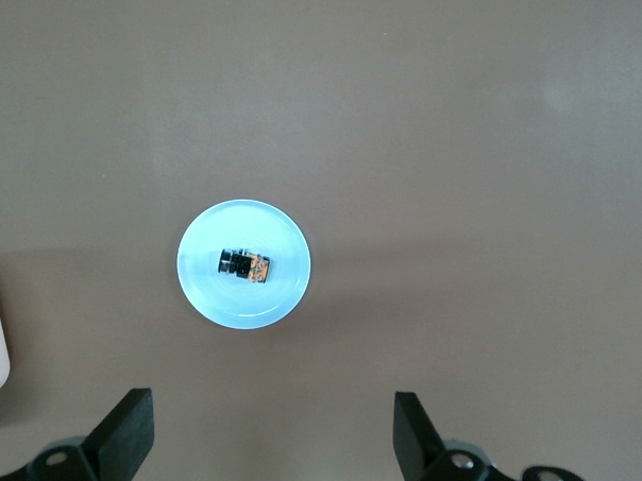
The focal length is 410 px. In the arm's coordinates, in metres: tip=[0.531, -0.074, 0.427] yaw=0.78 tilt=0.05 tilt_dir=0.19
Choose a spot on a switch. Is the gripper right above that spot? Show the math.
Switch: at (243, 264)
Spot straight below the gripper: (281, 251)
Gap right in the image ≈ -0.052 m
Gap up in the image ≈ -0.014 m
Image right, in the arm's axes = (cos(yaw), sin(yaw)) = (cos(0.78), sin(0.78)) = (0.711, 0.703)
Image up, in the arm's axes = (-sin(yaw), cos(yaw)) = (-0.703, 0.711)
Move = gap right × image right + gap up × image up = -0.052 × (0.711, 0.703) + (-0.014) × (-0.703, 0.711) = (-0.027, -0.047) m
Goal = tip + move = (0.531, -0.074) + (-0.027, -0.047) = (0.504, -0.121) m
Length of the move = √((-0.027)² + (-0.047)²) = 0.054 m
Lined up (within 0.02 m)? 0.054 ≥ 0.02, so no
